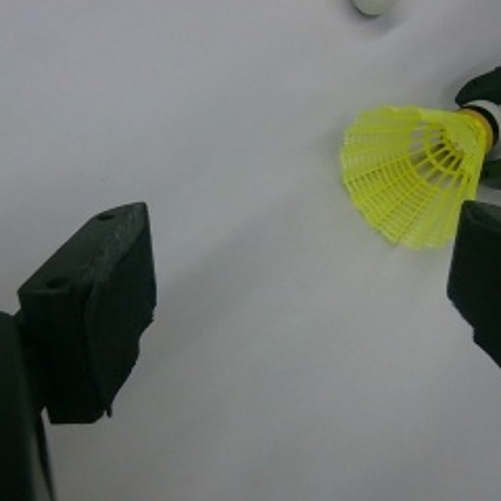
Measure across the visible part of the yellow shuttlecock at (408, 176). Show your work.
Real size ≈ 6.1 cm
Opposite edges: (344, 180), (479, 173)
Size in pixels = √((479 - 344)² + (180 - 173)²) = 135 px
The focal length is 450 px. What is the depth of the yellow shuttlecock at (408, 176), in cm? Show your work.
Distance = focal length · real size / size in pixels = 450 · 6.1 / 135 = 20.3 cm
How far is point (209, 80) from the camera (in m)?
0.225
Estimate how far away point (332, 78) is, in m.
0.235
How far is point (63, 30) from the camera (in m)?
0.220
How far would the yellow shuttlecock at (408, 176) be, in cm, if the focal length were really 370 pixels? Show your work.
Distance = focal length · real size / size in pixels = 370 · 6.1 / 135 = 16.7 cm
